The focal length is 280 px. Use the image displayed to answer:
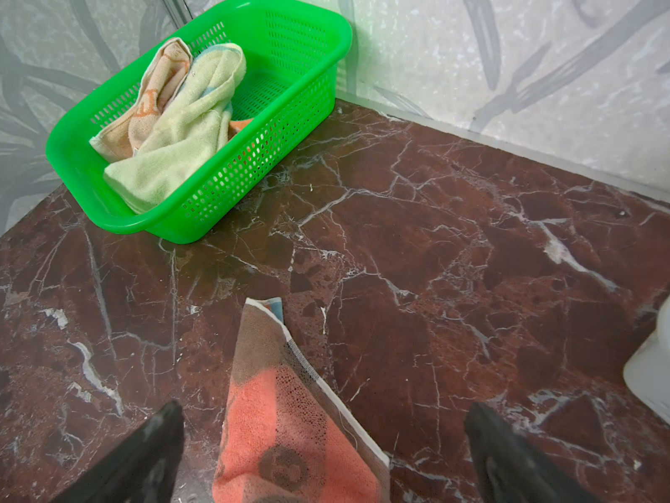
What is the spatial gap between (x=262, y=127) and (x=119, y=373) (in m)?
0.30

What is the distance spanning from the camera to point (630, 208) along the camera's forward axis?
0.31 m

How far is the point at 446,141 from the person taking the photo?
38.1 centimetres

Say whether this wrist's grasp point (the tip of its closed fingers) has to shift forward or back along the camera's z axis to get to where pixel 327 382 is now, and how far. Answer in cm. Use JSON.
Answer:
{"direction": "forward", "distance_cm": 17.6}

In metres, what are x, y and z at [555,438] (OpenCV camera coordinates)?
(0.174, 0.138, 0.232)

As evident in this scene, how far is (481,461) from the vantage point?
0.287ft

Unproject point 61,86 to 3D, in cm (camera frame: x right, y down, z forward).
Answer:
(-47.6, -27.0, 47.2)

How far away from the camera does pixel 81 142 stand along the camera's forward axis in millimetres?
374

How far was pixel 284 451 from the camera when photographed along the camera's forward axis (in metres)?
0.24

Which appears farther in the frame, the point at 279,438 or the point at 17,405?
the point at 17,405

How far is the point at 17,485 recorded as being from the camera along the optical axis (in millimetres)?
263

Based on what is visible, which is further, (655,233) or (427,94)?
(427,94)

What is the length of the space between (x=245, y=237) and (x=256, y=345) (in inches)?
5.15

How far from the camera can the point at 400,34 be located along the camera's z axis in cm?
37.0

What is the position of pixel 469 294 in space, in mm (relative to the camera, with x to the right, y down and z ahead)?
(134, 40, 290)

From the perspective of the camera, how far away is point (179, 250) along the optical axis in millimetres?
364

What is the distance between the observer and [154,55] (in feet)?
1.33

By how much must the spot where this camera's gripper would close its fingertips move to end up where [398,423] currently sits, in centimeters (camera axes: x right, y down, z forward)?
(6.0, 8.9, 15.5)

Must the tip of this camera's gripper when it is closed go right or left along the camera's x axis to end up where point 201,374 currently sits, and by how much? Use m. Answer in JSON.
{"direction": "left", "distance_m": 0.134}

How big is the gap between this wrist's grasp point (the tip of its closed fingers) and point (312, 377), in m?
0.19

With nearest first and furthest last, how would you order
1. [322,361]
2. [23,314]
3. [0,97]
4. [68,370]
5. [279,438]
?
1. [279,438]
2. [322,361]
3. [68,370]
4. [23,314]
5. [0,97]

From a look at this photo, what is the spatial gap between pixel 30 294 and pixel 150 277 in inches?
7.13

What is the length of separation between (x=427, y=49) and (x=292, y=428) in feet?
1.42

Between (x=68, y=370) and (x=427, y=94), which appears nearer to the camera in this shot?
(x=68, y=370)

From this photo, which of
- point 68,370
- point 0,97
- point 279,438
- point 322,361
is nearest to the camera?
point 279,438

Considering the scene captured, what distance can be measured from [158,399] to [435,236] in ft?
1.10

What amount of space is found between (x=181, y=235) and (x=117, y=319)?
0.12m
